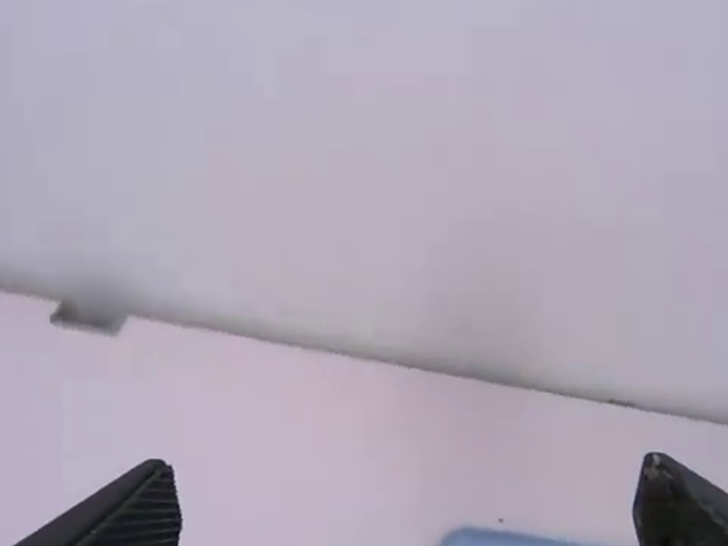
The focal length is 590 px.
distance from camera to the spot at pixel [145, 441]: 19.7 inches
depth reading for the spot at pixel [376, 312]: 24.2 inches
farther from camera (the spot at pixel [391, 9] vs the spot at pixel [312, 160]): the spot at pixel [312, 160]
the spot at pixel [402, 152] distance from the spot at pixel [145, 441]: 12.8 inches
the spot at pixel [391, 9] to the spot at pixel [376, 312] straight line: 11.5 inches
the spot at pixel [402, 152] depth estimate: 20.0 inches
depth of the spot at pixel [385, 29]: 17.9 inches
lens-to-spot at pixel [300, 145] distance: 20.2 inches
